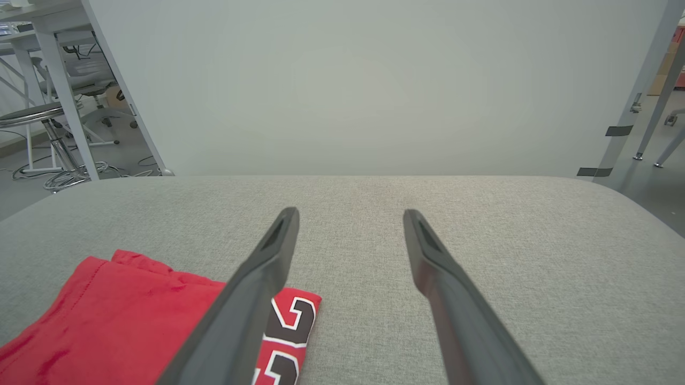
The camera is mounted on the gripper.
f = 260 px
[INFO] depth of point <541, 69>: 47.1 centimetres.
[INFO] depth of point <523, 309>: 21.8 centimetres.
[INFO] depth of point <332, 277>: 26.0 centimetres.
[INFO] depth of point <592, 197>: 36.2 centimetres.
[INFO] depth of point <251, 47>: 57.6 centimetres.
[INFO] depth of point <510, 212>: 33.3 centimetres.
